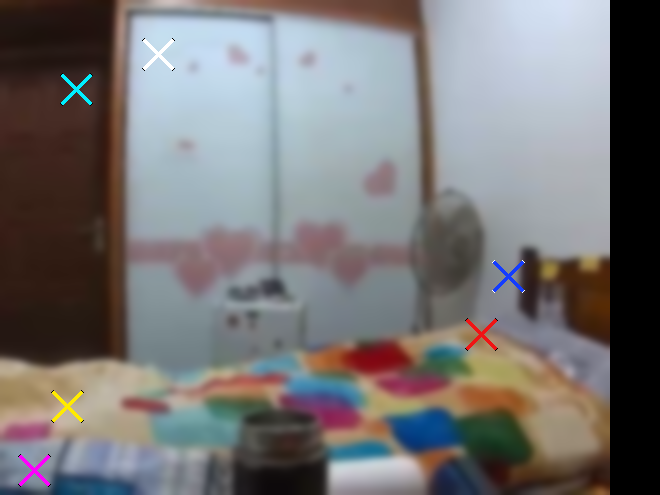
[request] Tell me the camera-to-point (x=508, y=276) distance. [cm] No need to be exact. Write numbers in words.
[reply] two hundred six centimetres
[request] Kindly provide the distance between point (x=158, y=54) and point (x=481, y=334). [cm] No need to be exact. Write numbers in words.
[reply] one hundred eighty-two centimetres
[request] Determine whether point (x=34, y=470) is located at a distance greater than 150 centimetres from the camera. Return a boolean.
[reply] false
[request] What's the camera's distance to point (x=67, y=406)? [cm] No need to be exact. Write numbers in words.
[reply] eighty-nine centimetres
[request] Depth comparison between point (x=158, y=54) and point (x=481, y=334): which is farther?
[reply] point (x=158, y=54)
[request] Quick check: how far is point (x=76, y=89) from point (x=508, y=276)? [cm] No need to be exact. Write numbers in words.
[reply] two hundred forty-three centimetres
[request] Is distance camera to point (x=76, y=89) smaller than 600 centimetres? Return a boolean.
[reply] true
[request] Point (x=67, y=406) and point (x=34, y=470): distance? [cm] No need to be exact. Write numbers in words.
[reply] twenty-four centimetres
